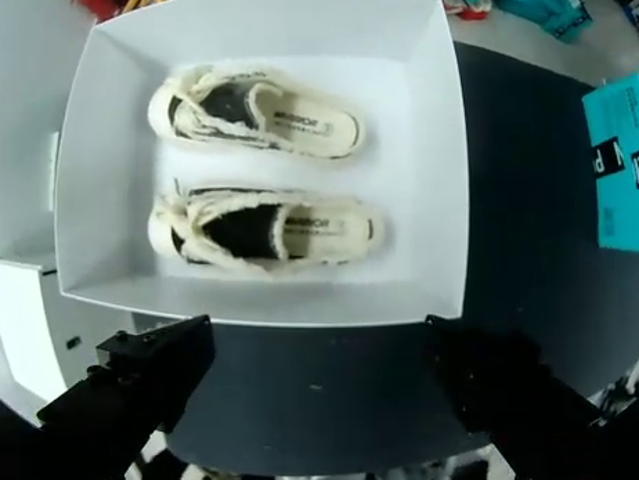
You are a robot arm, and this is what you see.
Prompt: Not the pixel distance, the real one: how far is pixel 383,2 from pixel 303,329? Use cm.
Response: approximately 38 centimeters

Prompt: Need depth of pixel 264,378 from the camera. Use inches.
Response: approximately 14 inches

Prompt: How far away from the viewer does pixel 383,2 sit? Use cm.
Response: approximately 20 centimeters

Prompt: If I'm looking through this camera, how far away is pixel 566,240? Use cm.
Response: approximately 35 centimeters

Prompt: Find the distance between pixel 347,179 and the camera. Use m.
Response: approximately 0.34 meters

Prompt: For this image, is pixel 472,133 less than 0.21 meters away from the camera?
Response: no

